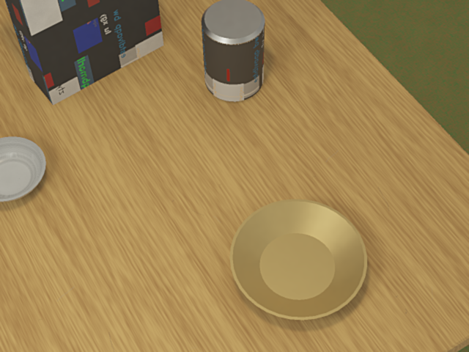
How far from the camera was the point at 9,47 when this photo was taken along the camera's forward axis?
1057 mm

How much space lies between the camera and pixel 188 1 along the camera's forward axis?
1103 millimetres

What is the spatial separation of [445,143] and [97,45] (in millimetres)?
437

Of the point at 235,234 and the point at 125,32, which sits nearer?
the point at 235,234

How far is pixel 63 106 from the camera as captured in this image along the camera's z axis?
99.9cm

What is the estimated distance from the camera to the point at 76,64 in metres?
0.976

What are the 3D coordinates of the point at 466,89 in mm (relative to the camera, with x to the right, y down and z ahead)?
(641, -238, 2215)

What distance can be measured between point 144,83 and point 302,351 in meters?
0.404

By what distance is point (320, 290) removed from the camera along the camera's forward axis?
0.846m

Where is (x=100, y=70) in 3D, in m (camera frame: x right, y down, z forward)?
(-0.169, -0.133, 1.012)

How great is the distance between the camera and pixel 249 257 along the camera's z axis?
0.862 m

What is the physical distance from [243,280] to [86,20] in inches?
14.07

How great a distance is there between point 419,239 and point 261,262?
17.8cm

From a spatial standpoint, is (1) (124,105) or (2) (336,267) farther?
(1) (124,105)

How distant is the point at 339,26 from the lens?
3.520ft

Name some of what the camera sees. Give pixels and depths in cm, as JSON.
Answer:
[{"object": "plate", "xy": [298, 259], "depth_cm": 86.8}]

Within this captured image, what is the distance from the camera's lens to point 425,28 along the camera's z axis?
234.9cm

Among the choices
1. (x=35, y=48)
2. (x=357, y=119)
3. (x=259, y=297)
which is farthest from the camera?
(x=357, y=119)
